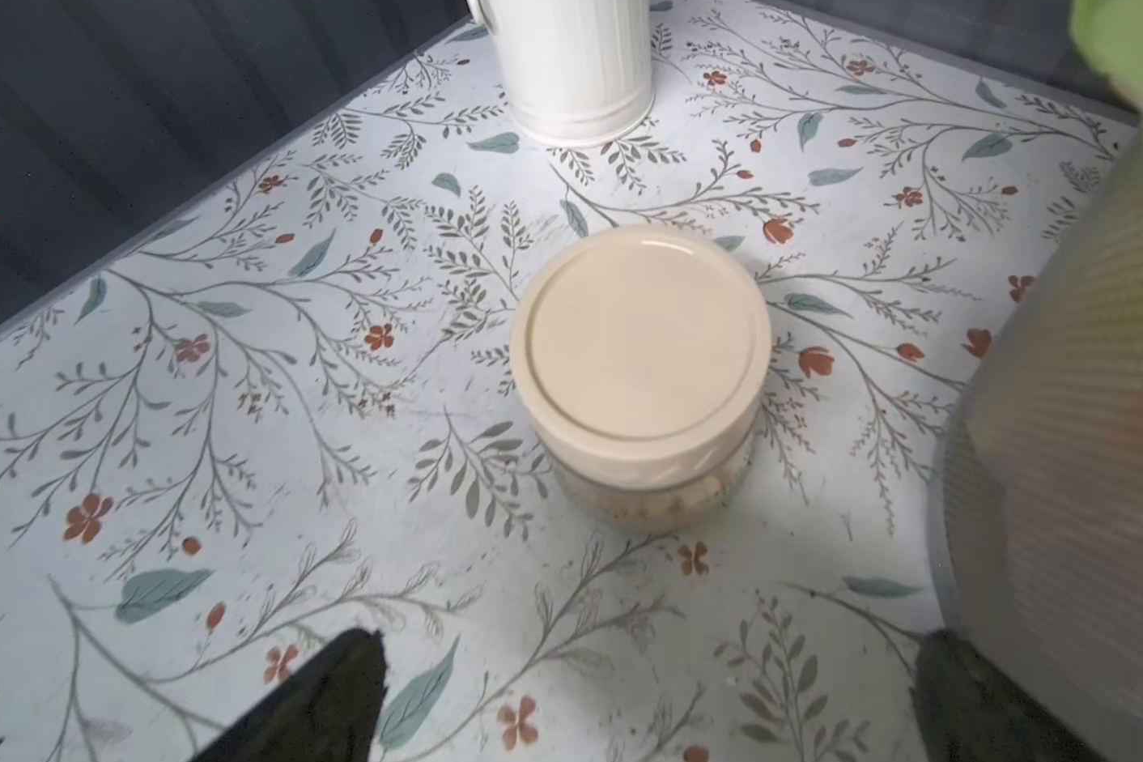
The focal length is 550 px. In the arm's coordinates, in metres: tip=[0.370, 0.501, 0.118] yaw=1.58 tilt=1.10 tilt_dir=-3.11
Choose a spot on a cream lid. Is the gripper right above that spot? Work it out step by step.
Cream lid: at (642, 317)
Spot straight below the gripper: (669, 716)
Gap right in the picture ≈ -0.006 m
Gap up in the picture ≈ 0.090 m
Picture right, in the arm's axes = (cos(yaw), sin(yaw)) = (cos(1.58), sin(1.58)) = (-0.009, 1.000)
Picture up, in the arm's axes = (-sin(yaw), cos(yaw)) = (-1.000, -0.009)
Move = gap right × picture right + gap up × picture up = -0.006 × (-0.009, 1.000) + 0.090 × (-1.000, -0.009) = (-0.090, -0.007) m
New position = tip + move = (0.370, 0.501) + (-0.090, -0.007) = (0.280, 0.494) m
Distance to move = √((-0.090)² + (-0.007)²) = 0.090 m
Lined up (within 0.02 m)? 0.090 ≥ 0.02, so no
